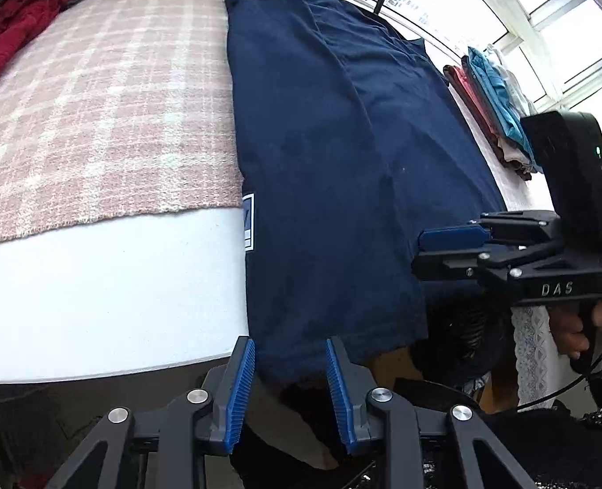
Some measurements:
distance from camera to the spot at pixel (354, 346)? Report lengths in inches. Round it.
5 in
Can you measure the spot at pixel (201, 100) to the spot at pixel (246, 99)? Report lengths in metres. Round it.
0.03 m
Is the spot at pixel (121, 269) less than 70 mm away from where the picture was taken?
No
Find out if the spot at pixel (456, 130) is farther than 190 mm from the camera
Yes
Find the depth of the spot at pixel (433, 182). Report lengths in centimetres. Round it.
23 cm
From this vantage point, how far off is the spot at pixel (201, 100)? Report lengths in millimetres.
146 mm
